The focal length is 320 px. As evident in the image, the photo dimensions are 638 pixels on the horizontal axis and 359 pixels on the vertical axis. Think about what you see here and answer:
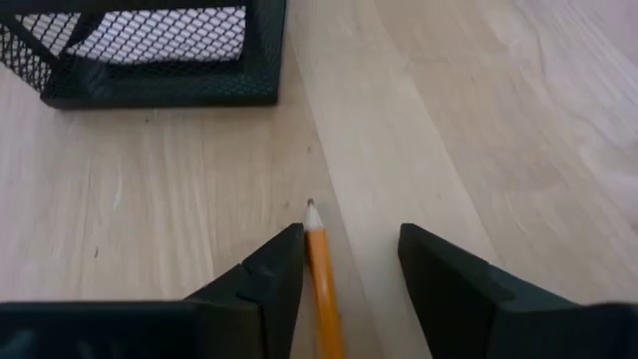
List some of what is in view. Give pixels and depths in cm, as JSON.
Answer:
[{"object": "slim orange wooden pencil", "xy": [321, 269], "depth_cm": 9.5}]

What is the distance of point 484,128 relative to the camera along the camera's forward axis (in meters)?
0.117

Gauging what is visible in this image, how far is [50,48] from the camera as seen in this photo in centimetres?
13.0

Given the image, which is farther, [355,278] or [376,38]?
[376,38]

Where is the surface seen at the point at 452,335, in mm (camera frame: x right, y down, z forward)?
(29, 35, 72)

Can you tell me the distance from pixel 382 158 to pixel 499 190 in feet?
0.132

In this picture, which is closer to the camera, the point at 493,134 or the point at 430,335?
the point at 430,335

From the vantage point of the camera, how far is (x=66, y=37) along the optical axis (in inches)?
5.24

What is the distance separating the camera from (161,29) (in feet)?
0.445

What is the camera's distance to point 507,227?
10.2 cm

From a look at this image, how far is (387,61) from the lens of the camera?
0.131 m

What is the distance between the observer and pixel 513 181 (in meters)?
0.108

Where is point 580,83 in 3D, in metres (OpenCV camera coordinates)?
(0.099, -0.037, 0.122)

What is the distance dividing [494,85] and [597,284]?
0.247 feet

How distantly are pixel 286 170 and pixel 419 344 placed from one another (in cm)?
6.8

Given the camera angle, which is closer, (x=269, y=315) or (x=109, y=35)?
(x=269, y=315)

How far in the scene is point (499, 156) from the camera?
0.367 ft

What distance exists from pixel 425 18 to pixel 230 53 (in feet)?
0.279
